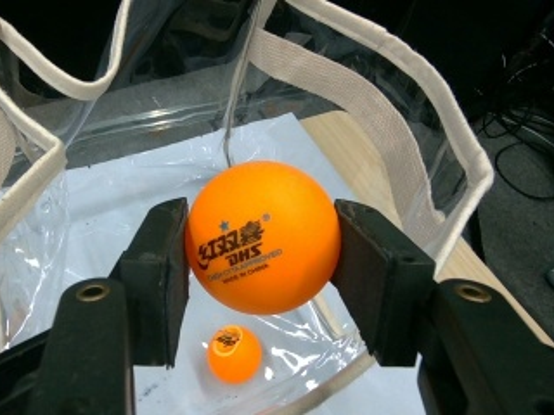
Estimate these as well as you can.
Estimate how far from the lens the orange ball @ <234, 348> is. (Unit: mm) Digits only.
262
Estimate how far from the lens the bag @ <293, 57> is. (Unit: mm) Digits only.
246
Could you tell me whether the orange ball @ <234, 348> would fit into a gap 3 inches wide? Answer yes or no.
Yes
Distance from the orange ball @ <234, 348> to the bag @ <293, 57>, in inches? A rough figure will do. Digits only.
8
